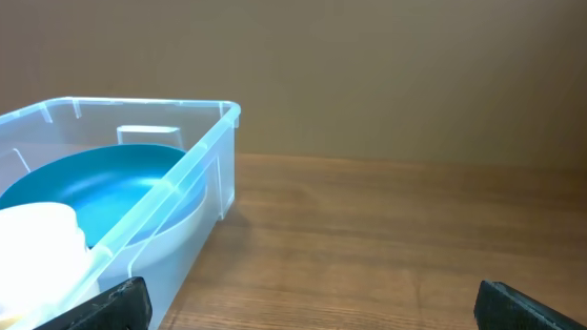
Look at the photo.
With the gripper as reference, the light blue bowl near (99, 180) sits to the left.
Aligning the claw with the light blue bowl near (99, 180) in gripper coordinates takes 28.7 cm left and 12.0 cm down.
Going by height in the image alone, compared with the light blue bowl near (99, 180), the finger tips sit lower.
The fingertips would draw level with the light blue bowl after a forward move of 31.5 cm.
